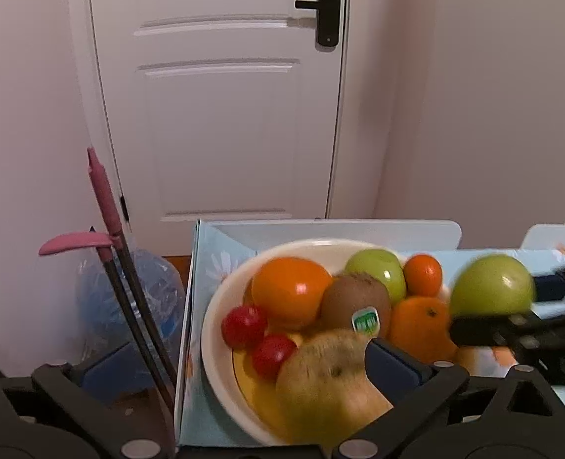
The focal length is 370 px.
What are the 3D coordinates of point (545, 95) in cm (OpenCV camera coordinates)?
(46.0, -24.1, 48.7)

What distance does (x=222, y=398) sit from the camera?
195 millimetres

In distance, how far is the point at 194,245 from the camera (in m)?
0.29

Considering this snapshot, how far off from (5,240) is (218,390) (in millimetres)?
701

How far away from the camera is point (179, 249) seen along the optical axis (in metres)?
1.45

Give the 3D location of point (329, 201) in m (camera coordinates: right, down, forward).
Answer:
(0.178, -0.106, 1.376)

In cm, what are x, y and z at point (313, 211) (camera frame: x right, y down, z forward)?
(11.8, -6.8, 139.9)

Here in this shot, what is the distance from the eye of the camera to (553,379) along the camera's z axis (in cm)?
10.9

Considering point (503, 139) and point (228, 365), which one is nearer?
point (228, 365)

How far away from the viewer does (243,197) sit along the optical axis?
1.33 m

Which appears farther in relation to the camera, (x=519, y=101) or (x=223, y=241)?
(x=519, y=101)

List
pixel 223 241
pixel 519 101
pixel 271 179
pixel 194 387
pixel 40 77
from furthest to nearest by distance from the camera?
pixel 271 179 → pixel 40 77 → pixel 519 101 → pixel 223 241 → pixel 194 387

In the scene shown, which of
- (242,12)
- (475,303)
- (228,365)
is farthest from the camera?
(242,12)

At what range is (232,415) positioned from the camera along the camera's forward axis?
18.7cm

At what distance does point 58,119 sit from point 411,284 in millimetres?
995

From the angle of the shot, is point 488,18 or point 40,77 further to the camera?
point 40,77

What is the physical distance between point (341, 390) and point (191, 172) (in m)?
1.16

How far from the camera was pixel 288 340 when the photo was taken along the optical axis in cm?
23.8

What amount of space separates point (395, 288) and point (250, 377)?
12.4 cm

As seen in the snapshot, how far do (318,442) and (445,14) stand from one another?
0.96m

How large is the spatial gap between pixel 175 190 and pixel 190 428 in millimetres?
1167

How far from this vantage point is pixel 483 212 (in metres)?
0.73

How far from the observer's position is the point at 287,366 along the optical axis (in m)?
0.19
